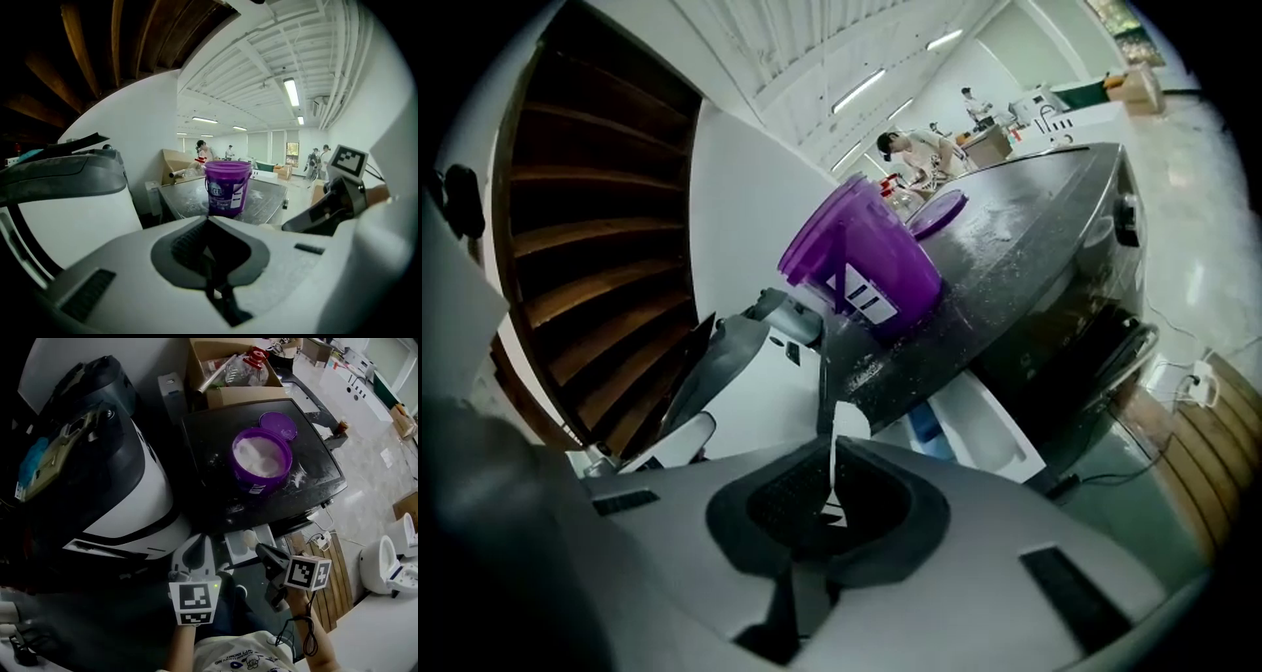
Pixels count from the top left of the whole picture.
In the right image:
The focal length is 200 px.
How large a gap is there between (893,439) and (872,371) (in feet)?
0.276

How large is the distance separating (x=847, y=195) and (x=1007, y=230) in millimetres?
194

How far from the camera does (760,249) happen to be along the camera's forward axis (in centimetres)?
135.0

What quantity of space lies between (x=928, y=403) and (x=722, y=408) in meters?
0.398

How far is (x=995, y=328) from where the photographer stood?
0.136 meters

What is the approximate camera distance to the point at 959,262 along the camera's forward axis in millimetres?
225

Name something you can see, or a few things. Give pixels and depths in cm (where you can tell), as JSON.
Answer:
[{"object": "scoop", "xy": [843, 431]}, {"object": "drawer", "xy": [986, 428], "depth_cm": 13.9}]

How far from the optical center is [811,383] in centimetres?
52.9

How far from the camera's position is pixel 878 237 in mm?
183

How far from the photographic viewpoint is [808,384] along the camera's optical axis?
1.695 ft

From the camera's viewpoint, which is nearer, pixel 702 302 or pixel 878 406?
pixel 878 406

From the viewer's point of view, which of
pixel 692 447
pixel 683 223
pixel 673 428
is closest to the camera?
pixel 692 447

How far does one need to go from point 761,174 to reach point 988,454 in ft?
5.704

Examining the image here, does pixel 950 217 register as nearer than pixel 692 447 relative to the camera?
No

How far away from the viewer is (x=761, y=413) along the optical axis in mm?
417

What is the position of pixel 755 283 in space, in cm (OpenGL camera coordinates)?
(-64.9, 43.8, -146.4)

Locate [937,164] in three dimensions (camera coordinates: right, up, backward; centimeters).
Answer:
(86.8, 152.2, -128.1)

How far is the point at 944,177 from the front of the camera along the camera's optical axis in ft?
4.368
